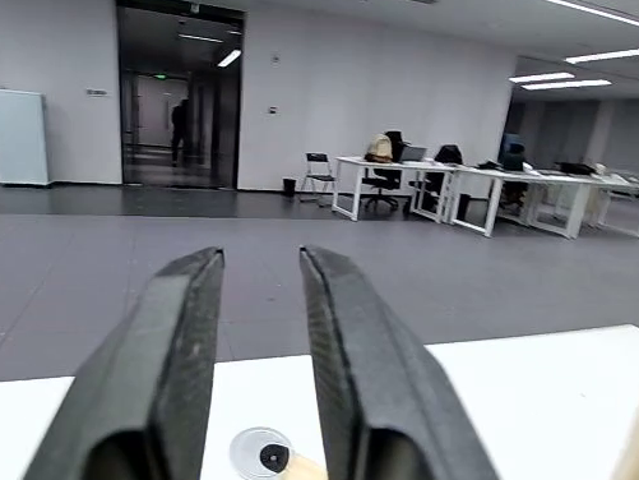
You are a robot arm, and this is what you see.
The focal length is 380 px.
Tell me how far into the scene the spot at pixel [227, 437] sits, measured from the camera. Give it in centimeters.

It's roughly 34.8 cm from the lens.

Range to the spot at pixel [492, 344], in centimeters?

The camera is 62.8 cm from the spot at pixel [492, 344].

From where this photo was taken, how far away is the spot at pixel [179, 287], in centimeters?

Close to 6.9 cm.

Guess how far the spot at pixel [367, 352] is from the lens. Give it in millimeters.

The depth is 61 mm.

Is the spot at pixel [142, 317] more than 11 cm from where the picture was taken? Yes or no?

No

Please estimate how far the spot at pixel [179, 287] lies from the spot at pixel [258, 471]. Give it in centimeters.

The distance is about 31.1 cm.

